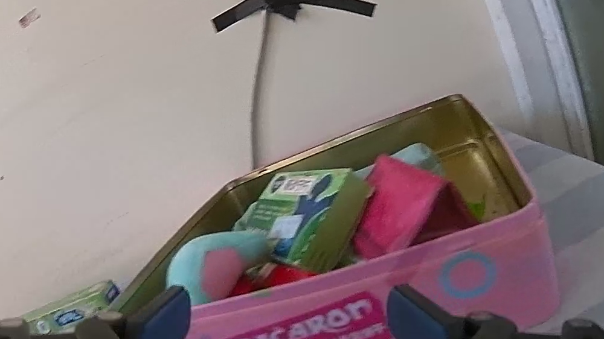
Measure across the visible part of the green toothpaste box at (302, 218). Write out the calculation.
Real size ≈ 8.0 cm
Edge pixels: (281, 262), (327, 169)
Apparent size = √((327 - 281)² + (262 - 169)²) = 104 px
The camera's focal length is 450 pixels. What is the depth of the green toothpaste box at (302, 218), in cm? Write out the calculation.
Depth = focal length × real size / apparent size = 450 × 8.0 / 104 = 34.6 cm
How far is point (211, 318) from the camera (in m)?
0.255
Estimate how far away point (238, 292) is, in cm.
32.2
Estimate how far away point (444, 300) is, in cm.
21.7
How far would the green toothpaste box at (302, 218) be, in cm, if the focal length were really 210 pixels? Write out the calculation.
Depth = focal length × real size / apparent size = 210 × 8.0 / 104 = 16.2 cm
